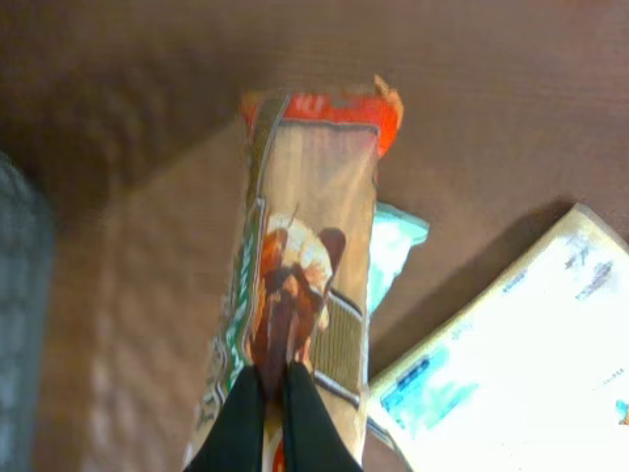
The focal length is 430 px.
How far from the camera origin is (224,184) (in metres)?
0.358

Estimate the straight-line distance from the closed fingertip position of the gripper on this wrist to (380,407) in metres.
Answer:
0.256

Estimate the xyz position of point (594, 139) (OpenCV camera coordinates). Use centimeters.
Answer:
(22.4, -7.8, 36.0)

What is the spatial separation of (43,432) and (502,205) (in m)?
0.411

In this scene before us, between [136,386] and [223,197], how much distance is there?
16.9 cm

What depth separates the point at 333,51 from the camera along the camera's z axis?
1.235 feet

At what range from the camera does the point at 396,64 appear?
1.226ft

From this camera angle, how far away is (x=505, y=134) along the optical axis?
0.362 m

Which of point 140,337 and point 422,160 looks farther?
point 422,160

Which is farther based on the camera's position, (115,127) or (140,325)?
(115,127)

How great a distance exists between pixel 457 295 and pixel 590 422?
12.7 cm

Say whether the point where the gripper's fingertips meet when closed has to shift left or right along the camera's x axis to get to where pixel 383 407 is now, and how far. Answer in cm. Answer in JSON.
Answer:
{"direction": "right", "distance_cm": 6.0}

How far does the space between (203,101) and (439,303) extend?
26.2 centimetres

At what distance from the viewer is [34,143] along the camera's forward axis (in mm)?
365

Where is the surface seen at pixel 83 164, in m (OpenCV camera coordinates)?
(-0.206, -0.064, 0.362)

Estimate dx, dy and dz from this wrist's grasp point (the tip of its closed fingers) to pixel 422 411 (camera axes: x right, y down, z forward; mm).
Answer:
(90, 97, 231)

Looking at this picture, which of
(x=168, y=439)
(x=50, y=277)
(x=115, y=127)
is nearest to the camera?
(x=168, y=439)

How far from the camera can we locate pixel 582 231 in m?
0.347

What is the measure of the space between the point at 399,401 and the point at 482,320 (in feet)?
0.293

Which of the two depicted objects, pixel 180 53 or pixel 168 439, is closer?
pixel 168 439

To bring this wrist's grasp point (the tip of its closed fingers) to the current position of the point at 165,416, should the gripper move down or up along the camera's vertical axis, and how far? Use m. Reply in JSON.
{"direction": "down", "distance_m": 0.108}

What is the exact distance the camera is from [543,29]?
37.7cm

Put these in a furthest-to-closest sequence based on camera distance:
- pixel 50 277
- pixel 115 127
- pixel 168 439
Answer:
pixel 115 127
pixel 50 277
pixel 168 439

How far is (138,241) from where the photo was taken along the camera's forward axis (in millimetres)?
349

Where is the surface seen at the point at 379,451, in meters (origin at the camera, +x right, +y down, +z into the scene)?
(0.048, 0.161, 0.321)

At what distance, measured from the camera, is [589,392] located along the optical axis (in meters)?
0.327

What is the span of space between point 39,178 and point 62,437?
0.220 meters
